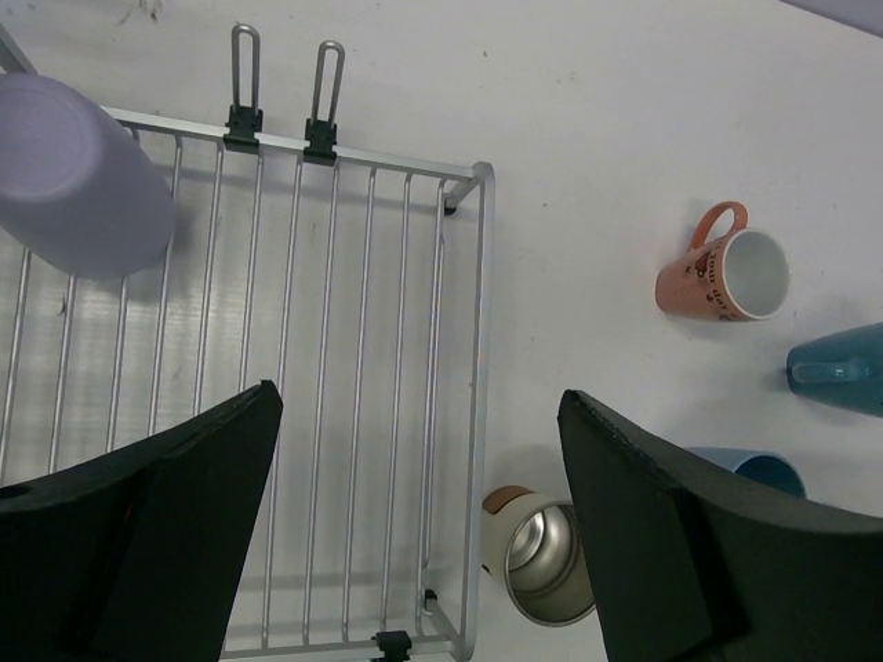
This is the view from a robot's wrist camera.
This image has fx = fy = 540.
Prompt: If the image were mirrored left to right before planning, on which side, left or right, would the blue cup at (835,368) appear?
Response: Left

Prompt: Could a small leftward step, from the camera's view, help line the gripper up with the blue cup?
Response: No

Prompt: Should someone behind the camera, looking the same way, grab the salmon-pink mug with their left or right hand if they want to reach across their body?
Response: Left

